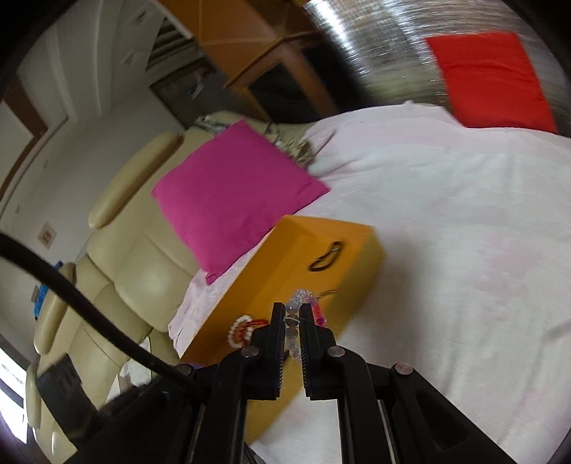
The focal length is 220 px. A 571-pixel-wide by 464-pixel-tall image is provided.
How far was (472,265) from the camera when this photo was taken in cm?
20.5

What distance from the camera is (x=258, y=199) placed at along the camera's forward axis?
0.51 m

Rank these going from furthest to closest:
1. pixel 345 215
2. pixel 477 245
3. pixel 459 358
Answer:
1. pixel 345 215
2. pixel 477 245
3. pixel 459 358

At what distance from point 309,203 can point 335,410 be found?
17.42 inches

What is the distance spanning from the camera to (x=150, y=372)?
0.46 meters

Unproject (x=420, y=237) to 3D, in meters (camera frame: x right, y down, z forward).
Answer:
(0.194, -0.020, 0.281)

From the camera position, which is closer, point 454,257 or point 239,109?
point 454,257

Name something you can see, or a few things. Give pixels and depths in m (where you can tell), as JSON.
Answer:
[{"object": "tray", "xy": [286, 264], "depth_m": 0.414}, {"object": "black cable", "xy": [89, 314]}]

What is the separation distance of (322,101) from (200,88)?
410.2 centimetres

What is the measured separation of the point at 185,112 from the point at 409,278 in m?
4.90

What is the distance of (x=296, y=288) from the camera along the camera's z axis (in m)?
0.36

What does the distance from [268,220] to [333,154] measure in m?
0.26

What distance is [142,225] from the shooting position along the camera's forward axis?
0.63m

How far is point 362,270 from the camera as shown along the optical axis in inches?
10.22

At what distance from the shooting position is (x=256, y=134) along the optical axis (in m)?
0.58

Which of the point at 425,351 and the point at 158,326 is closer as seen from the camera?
the point at 425,351

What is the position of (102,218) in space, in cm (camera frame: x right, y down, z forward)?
(-68.6, -11.9, 58.1)

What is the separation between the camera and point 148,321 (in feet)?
1.96
